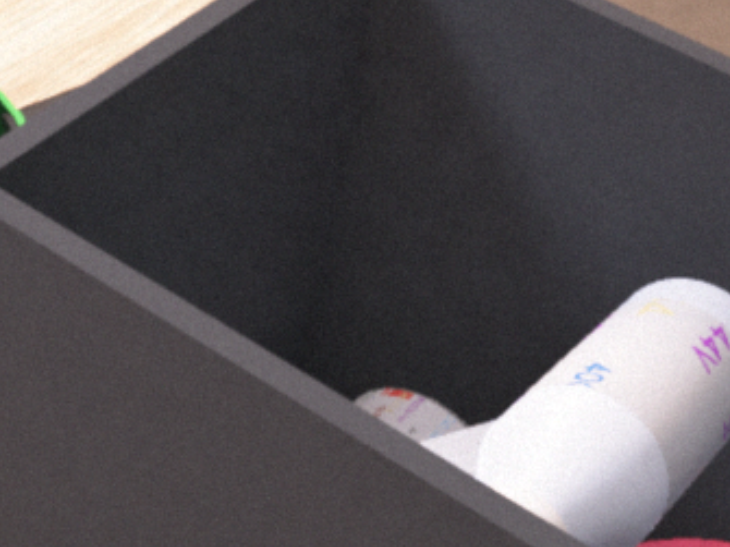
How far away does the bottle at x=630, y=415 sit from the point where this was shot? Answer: around 17.3 inches
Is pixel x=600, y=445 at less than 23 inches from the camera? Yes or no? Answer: yes
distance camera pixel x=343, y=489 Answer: around 14.9 inches
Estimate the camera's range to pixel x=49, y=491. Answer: around 17.9 inches
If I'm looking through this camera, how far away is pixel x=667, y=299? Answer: around 19.4 inches
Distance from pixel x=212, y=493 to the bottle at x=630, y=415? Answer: around 4.4 inches
